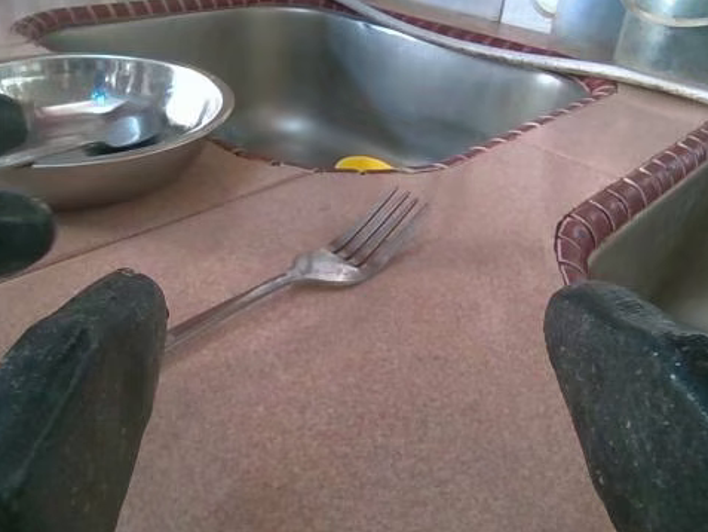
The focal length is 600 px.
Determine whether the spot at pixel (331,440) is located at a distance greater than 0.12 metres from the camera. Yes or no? yes
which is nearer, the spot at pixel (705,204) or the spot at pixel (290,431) the spot at pixel (290,431)
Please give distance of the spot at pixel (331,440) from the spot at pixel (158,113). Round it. 0.22 metres
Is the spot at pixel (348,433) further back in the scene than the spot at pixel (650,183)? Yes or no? no
